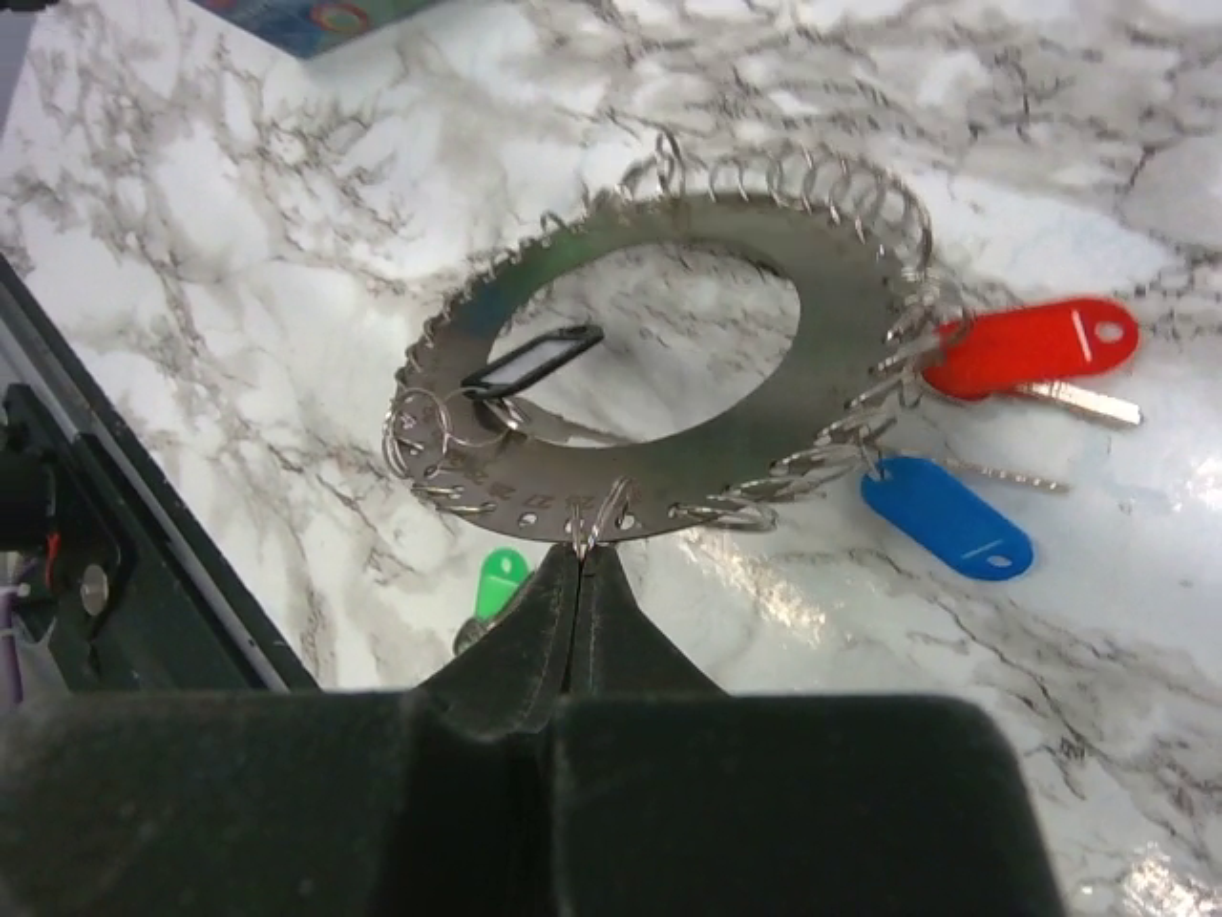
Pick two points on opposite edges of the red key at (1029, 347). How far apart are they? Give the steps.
Physical span ≈ 2.0 cm
Opposite edges: (1021, 307), (1037, 383)
Span in the image = sqrt((1037 - 1021)^2 + (383 - 307)^2) = 78 px
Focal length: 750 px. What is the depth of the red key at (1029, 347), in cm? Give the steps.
Depth = focal length * physical span / span in the image = 750 * 2.0 / 78 = 19.2 cm
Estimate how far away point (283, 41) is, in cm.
34.4
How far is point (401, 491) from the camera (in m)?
0.316
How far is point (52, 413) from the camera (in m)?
0.497
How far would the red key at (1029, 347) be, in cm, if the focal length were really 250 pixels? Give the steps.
Depth = focal length * physical span / span in the image = 250 * 2.0 / 78 = 6.4 cm
